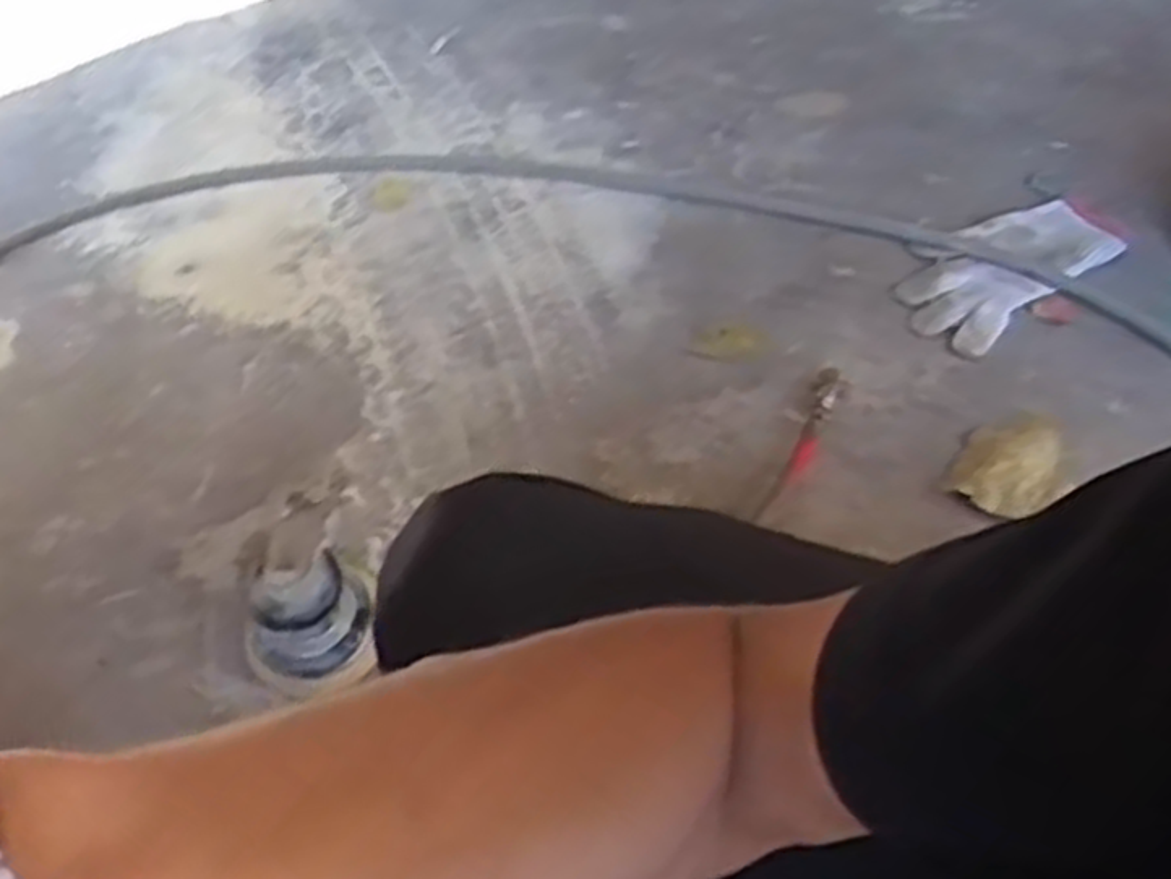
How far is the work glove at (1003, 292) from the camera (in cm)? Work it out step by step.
Endpoints: (911, 330), (1074, 208)
Physical span: about 19.0 cm
Span in pixels = sqrt((1074 - 911)^2 + (330 - 208)^2) = 204 px
Focal length: about 1230 px
Distance = focal length * physical span / span in pixels = 1230 * 19.0 / 204 = 114.6 cm
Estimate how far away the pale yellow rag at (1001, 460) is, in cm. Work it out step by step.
Endpoints: (942, 484), (1075, 485)
Physical span: about 10.8 cm
Span in pixels = sqrt((1075 - 942)^2 + (485 - 484)^2) = 133 px
Distance = focal length * physical span / span in pixels = 1230 * 10.8 / 133 = 99.9 cm
